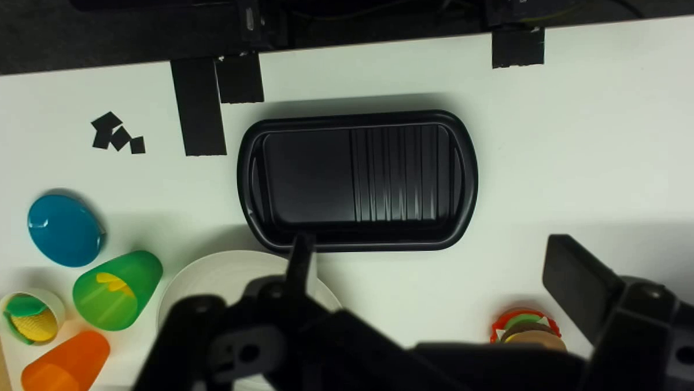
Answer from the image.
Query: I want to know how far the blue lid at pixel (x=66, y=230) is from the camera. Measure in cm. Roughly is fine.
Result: approx. 53 centimetres
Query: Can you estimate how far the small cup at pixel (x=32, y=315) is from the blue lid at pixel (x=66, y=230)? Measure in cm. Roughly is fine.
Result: approx. 11 centimetres
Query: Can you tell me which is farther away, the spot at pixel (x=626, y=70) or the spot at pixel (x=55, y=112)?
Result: the spot at pixel (x=55, y=112)
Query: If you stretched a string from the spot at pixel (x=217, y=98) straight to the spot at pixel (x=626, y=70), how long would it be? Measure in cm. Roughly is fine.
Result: approx. 42 centimetres
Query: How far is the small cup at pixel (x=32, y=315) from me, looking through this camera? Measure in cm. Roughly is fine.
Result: approx. 53 centimetres
